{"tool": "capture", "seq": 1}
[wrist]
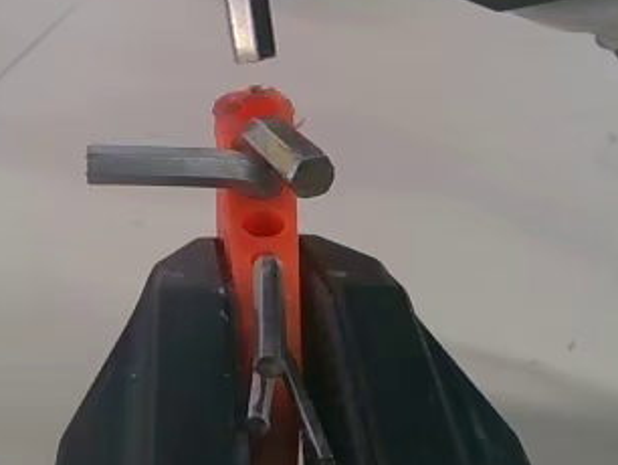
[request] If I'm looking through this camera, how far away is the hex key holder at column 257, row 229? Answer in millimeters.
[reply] 86 mm.
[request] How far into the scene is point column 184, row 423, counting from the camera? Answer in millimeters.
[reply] 64 mm.
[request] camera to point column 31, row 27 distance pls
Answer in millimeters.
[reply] 467 mm.
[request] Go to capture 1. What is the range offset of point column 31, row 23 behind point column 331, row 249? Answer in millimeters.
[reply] 385 mm.
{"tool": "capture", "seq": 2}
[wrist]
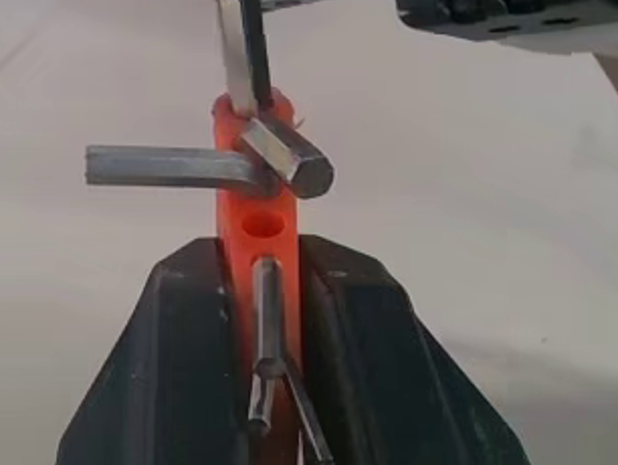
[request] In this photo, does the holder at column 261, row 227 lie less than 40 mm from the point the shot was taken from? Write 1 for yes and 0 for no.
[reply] 0
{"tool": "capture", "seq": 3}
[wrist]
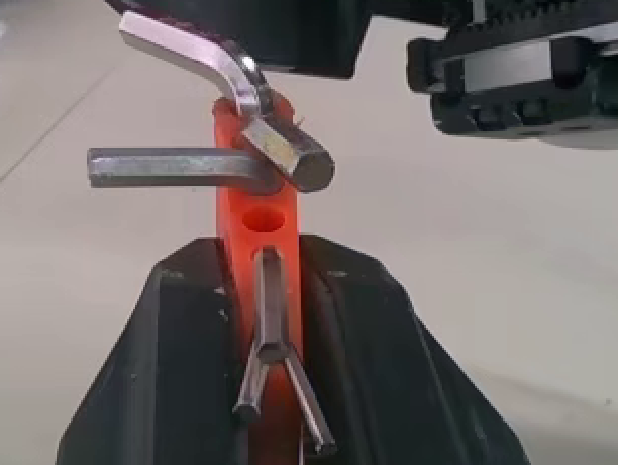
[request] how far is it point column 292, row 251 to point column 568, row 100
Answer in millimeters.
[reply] 75 mm.
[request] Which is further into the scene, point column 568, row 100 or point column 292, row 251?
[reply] Point column 568, row 100.
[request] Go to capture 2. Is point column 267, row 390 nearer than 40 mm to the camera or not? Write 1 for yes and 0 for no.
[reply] 0
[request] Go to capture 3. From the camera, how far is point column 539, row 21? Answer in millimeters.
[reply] 140 mm.
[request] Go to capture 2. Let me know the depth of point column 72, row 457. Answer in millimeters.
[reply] 64 mm.
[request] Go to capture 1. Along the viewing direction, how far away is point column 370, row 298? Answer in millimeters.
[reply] 79 mm.
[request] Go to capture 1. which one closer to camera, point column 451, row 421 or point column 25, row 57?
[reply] Point column 451, row 421.
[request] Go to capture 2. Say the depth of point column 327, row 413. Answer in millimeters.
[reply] 72 mm.
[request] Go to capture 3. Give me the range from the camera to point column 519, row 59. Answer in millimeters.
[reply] 142 mm.
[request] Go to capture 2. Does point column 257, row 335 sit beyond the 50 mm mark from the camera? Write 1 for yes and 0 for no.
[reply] 1
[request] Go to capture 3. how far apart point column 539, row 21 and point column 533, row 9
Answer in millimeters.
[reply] 3 mm.
